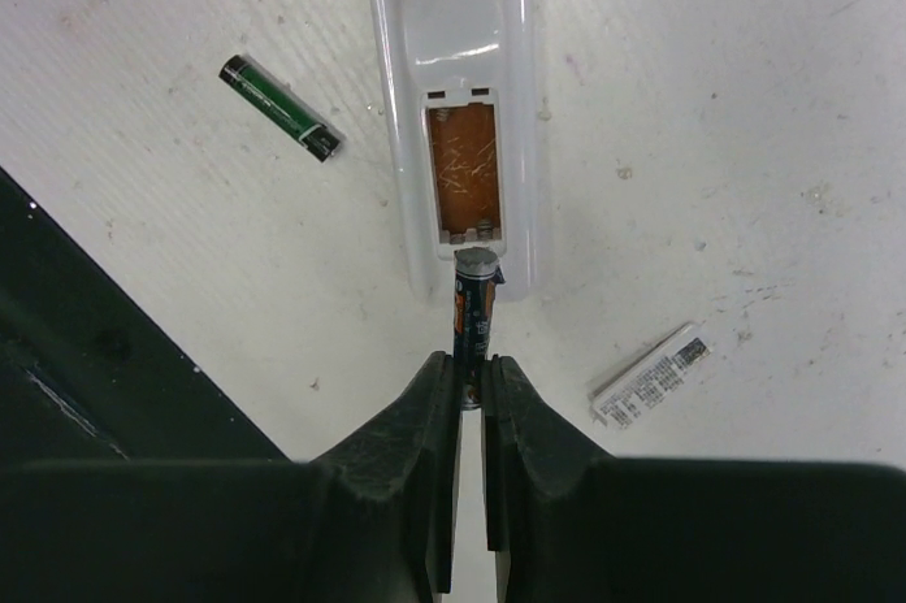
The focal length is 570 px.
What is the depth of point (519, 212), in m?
0.200
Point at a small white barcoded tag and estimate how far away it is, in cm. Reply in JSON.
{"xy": [653, 378], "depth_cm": 24.1}
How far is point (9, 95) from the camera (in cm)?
19.3
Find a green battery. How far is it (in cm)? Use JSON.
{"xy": [246, 77], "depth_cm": 18.3}
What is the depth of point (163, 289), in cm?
22.6
